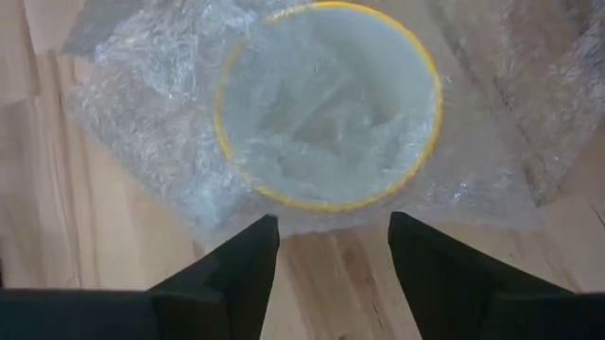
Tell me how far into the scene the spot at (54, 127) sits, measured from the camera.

Looks like 0.235 metres.

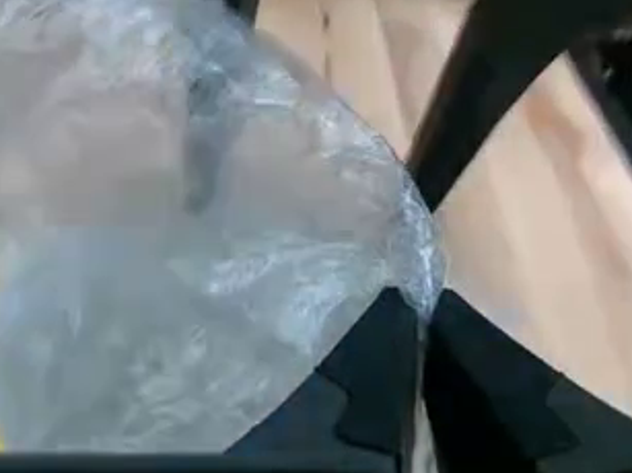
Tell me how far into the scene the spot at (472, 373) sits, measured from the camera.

Looks like 0.074 metres.

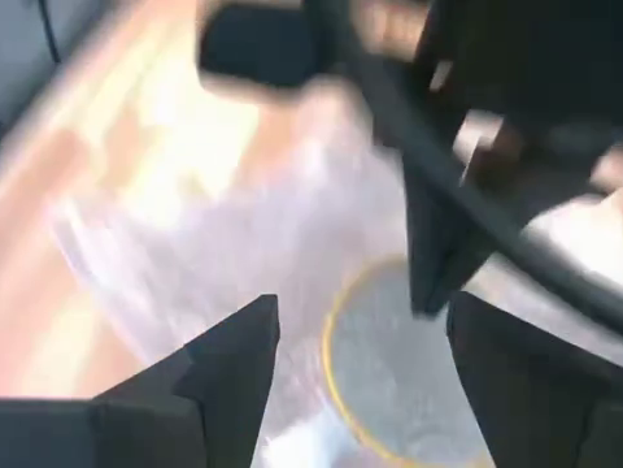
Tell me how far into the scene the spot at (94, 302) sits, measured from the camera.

Looks like 0.233 metres.

